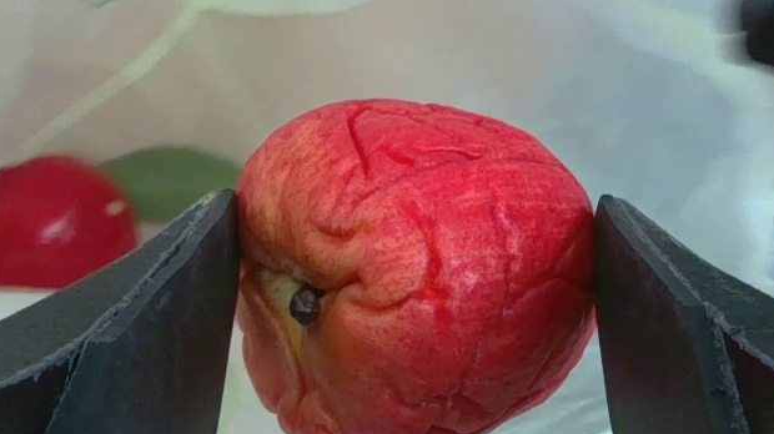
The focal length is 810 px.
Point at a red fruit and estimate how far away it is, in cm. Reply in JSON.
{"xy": [416, 318], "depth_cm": 11.4}
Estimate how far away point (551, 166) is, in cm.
13.8
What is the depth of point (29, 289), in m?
0.304
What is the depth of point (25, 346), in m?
0.080
